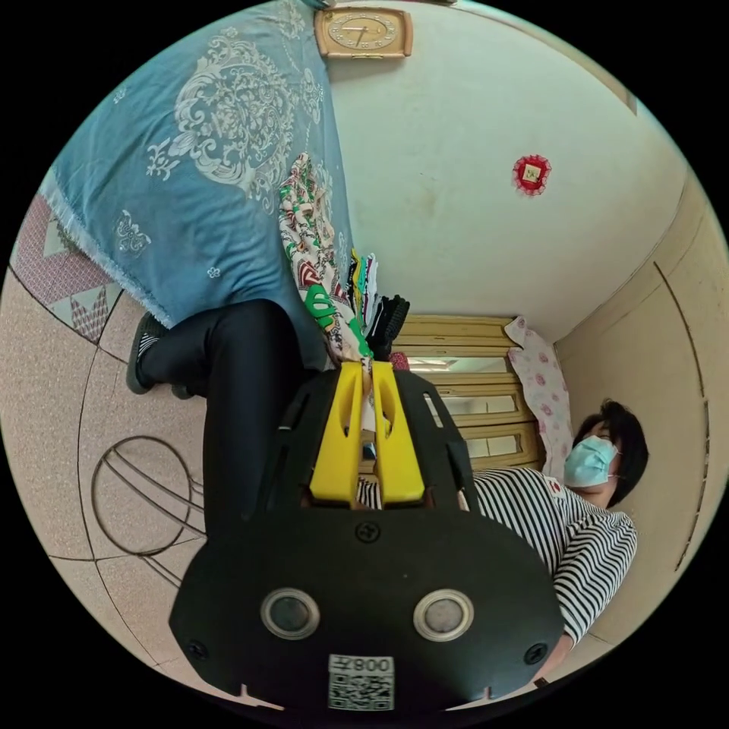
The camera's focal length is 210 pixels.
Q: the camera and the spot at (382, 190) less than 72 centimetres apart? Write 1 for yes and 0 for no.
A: 0
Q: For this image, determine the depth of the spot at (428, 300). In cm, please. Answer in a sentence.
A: Seen from the camera, the spot at (428, 300) lies at a depth of 222.5 centimetres.
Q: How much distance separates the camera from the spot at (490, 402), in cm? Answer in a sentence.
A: Seen from the camera, the spot at (490, 402) lies at a depth of 200.6 centimetres.
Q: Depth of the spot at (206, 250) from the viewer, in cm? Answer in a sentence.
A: The camera is separated from the spot at (206, 250) by 27.3 centimetres.
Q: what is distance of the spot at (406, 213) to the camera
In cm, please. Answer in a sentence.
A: The distance between the lens and the spot at (406, 213) is 128.7 centimetres.
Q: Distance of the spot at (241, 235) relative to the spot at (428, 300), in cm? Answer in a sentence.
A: The real-world distance between the spot at (428, 300) and the spot at (241, 235) is approximately 220.0 centimetres.
